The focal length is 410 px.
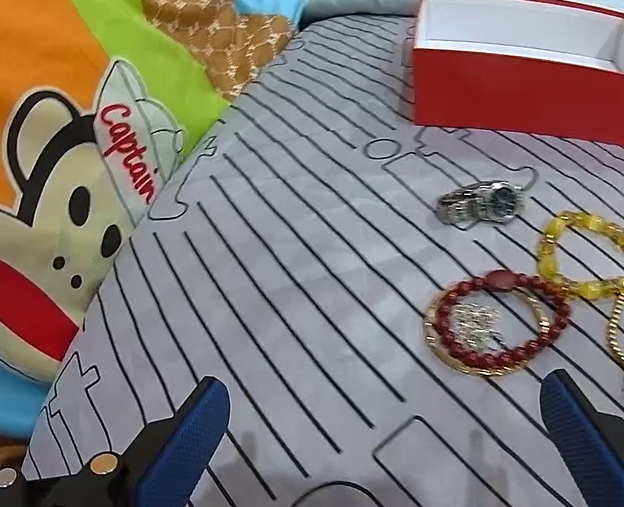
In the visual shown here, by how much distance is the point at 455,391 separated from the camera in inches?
6.74

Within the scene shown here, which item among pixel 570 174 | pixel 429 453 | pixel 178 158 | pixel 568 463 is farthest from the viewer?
pixel 178 158

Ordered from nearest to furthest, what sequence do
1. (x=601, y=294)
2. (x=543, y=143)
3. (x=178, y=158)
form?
(x=601, y=294)
(x=543, y=143)
(x=178, y=158)

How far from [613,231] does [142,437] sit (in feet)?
0.85

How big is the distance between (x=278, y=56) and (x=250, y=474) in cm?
41.4

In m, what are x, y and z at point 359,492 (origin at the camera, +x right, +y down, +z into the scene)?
(0.017, 0.102, 0.152)

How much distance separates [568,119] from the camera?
0.807 ft

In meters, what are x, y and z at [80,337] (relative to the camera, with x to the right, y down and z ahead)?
(-0.153, 0.052, 0.230)

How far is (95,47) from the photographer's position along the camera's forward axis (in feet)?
0.78

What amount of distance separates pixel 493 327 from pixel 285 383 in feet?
0.35

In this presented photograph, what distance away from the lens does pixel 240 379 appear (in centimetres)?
19.6

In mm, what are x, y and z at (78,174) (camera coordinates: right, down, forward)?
(-161, -53, 241)

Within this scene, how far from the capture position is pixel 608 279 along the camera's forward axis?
18.1cm

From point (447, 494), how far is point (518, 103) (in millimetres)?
256

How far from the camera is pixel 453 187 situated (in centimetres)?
24.8

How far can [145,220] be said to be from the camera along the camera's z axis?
0.939ft

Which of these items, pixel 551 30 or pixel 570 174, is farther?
pixel 551 30

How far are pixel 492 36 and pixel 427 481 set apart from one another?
0.43m

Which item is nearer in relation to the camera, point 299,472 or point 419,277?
point 299,472

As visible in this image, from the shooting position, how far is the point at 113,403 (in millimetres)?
198

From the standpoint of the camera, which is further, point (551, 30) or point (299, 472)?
point (551, 30)

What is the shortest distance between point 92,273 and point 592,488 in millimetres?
289

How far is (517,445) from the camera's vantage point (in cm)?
14.8
